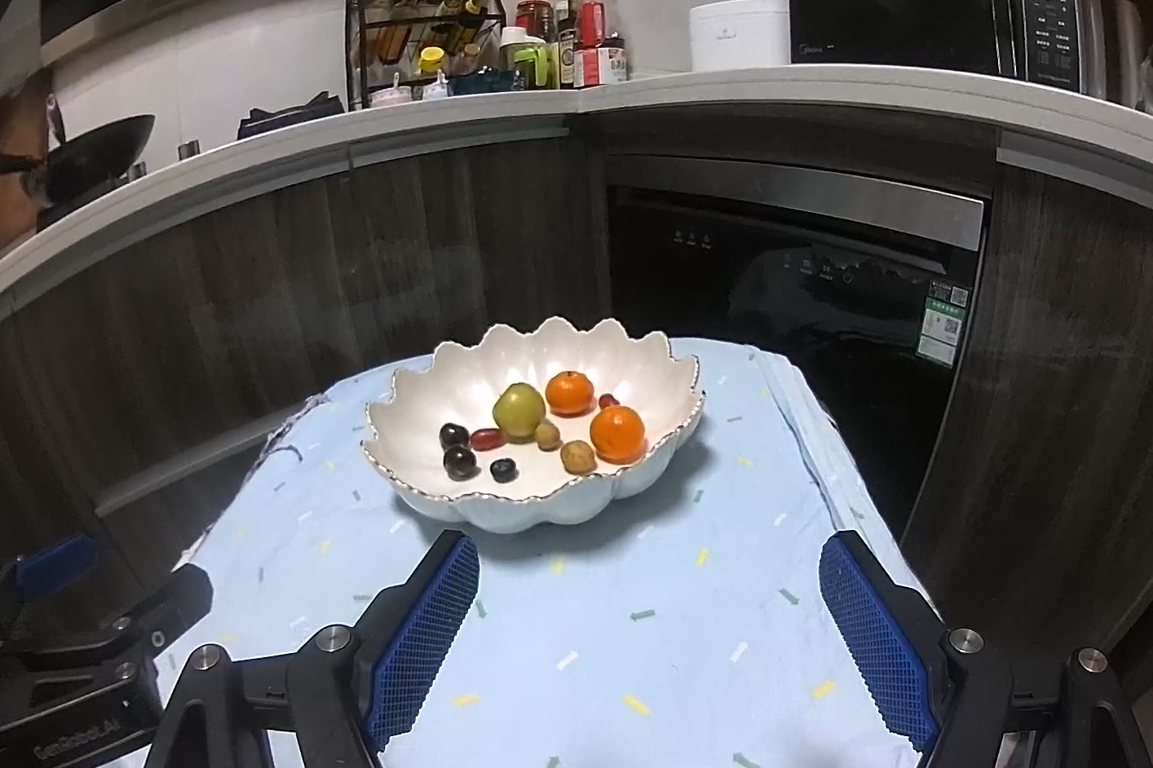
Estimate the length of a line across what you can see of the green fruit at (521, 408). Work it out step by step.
True size ≈ 4.6 cm
Endpoints: (505, 433), (534, 388)
Apparent size = √((534 - 505)² + (433 - 388)²) = 54 px
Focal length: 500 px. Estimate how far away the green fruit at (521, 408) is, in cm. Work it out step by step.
Depth = focal length · true size / apparent size = 500 · 4.6 / 54 = 42.6 cm
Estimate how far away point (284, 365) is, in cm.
57.9
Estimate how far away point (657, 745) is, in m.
0.206
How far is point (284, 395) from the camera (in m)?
0.594
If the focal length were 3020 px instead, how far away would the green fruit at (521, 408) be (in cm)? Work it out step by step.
Depth = focal length · true size / apparent size = 3020 · 4.6 / 54 = 257.3 cm
